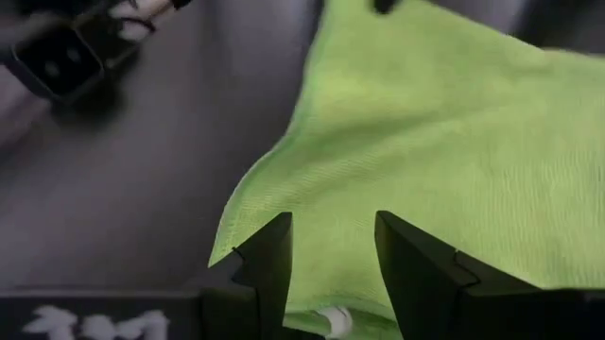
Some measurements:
The camera is separated from the spot at pixel (x=127, y=82) by 23.1 centimetres.
Measured from the camera, the spot at pixel (x=209, y=58) is 24.3 centimetres away.
A string stretched from the spot at pixel (x=127, y=82) to the spot at pixel (x=275, y=313) would measure 22.4 centimetres.
